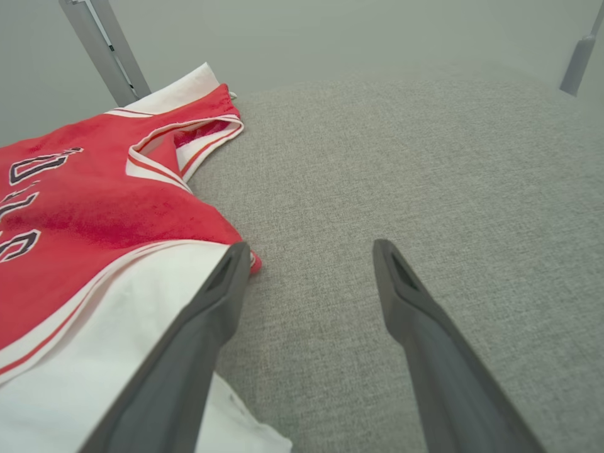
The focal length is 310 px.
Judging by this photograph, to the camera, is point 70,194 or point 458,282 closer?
point 458,282

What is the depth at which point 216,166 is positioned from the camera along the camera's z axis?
0.782 ft

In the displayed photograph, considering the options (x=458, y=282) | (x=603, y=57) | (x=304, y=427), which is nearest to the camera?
(x=304, y=427)

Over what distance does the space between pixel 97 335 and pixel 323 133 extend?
20.3 cm

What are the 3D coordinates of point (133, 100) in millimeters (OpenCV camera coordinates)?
(-345, -258, 622)

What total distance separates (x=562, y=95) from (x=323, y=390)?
323 mm

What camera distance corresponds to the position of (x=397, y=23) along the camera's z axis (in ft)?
1.994

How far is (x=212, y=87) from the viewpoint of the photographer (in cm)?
32.1

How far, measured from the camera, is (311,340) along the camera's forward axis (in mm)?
138

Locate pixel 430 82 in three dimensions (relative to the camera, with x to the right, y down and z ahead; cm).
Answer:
(12.7, -14.2, 30.4)

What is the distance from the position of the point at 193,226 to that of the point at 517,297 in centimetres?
16.1

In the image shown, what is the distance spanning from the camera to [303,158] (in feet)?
0.756

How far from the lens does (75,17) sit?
513 mm

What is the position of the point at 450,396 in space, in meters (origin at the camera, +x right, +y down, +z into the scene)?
(0.030, 0.034, 0.061)

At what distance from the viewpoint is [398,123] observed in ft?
0.826

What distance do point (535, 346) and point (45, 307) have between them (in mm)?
228

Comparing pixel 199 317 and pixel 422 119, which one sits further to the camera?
pixel 422 119

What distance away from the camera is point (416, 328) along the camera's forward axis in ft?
0.246

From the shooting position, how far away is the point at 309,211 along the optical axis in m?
0.190

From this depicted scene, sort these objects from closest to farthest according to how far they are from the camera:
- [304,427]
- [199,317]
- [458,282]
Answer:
[199,317] < [304,427] < [458,282]

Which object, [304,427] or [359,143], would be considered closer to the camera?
[304,427]

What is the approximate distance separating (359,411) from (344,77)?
0.333 metres

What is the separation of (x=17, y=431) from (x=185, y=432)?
0.118 metres
